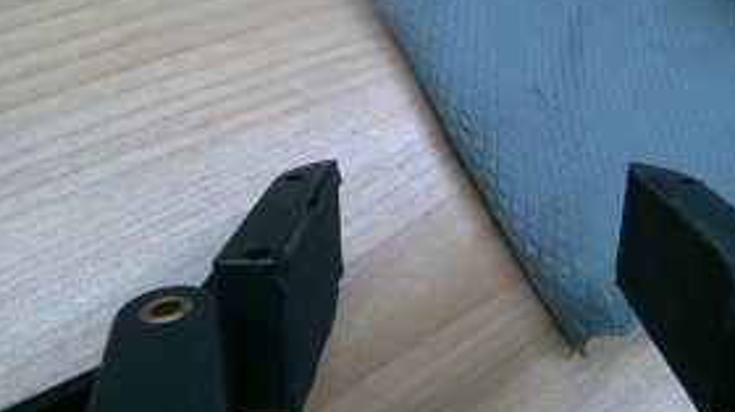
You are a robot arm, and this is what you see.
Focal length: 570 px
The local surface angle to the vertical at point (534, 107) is 84°.
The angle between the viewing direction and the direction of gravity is 27°.
